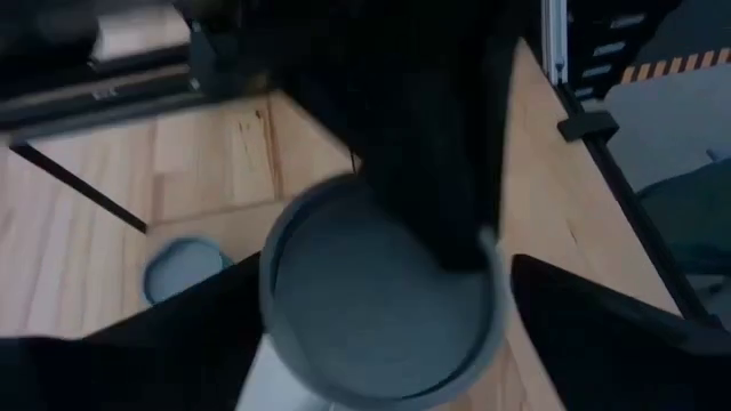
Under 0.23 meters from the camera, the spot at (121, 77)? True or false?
False
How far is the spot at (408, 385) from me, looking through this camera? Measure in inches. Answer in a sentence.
The distance from the camera to the spot at (408, 385) is 3.7 inches.
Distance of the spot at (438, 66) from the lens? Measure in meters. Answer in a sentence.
In this image, the depth of the spot at (438, 66) is roughly 0.086 meters.
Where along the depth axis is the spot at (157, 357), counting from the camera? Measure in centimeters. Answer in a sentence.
From the lens, the spot at (157, 357) is about 5.4 centimeters away.
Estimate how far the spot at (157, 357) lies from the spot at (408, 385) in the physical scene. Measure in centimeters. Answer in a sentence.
A straight line from the spot at (408, 385) to the spot at (157, 357) would be 6.1 centimeters long.
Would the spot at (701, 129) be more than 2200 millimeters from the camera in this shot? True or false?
False
